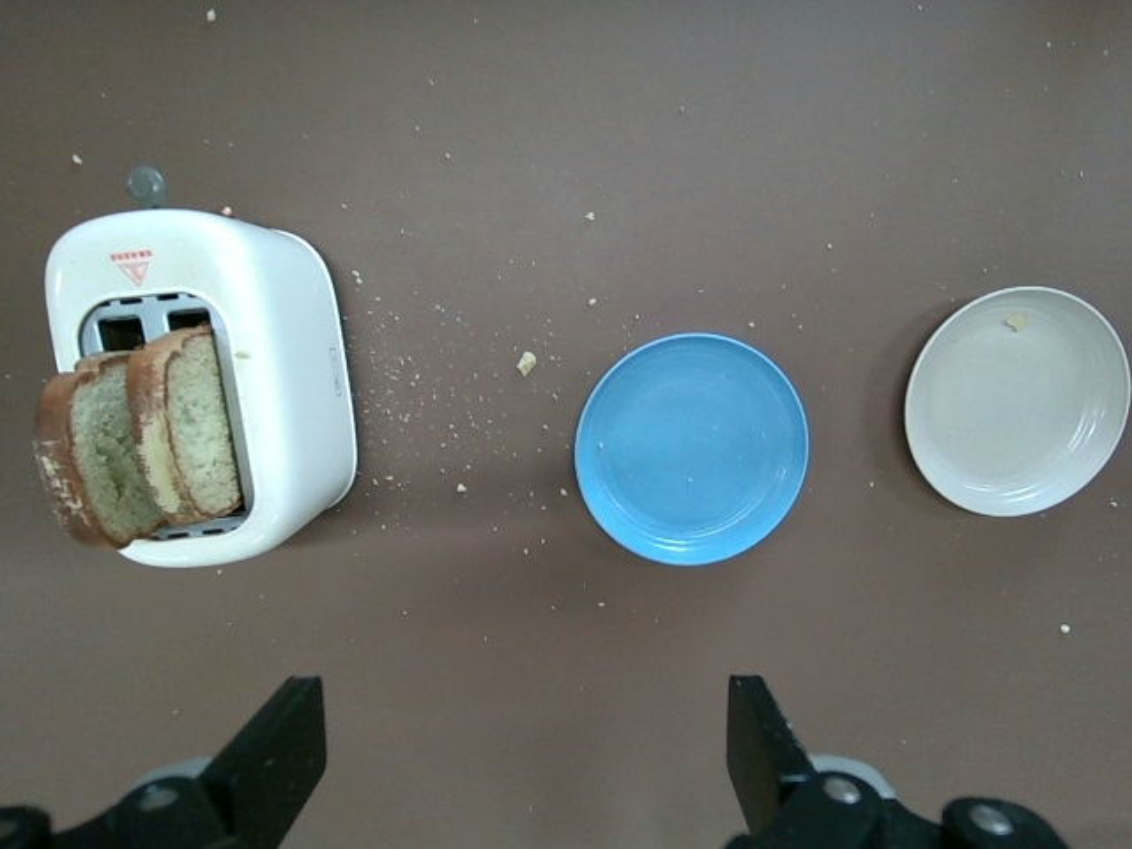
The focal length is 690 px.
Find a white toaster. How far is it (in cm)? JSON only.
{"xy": [138, 275], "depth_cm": 40.2}
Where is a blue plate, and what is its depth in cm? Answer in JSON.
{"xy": [694, 437], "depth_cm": 59.2}
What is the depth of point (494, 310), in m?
0.574
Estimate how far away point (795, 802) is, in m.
0.102
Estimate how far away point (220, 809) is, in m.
0.109
